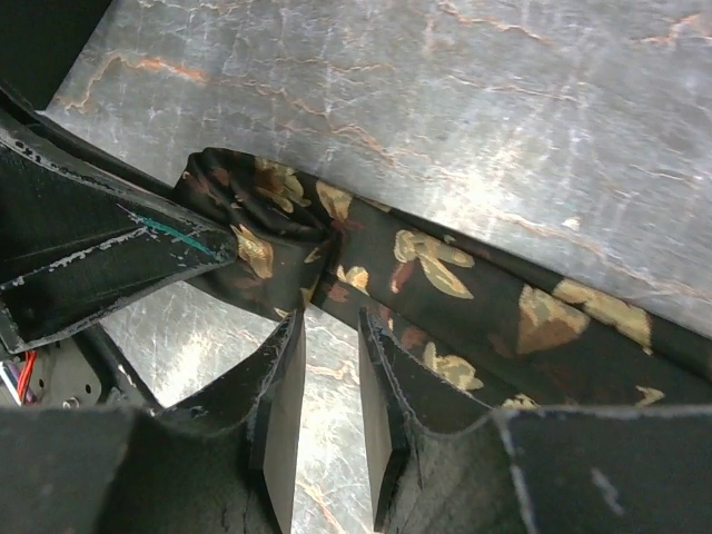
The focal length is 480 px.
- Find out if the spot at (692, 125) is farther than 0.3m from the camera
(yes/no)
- no
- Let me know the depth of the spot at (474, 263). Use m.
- approx. 0.170m
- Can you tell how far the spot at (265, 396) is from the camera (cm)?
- approx. 8.3cm
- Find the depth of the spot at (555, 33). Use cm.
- approx. 15.5cm
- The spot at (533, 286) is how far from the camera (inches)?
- approx. 6.4in
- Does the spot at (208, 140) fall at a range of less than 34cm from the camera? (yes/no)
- yes
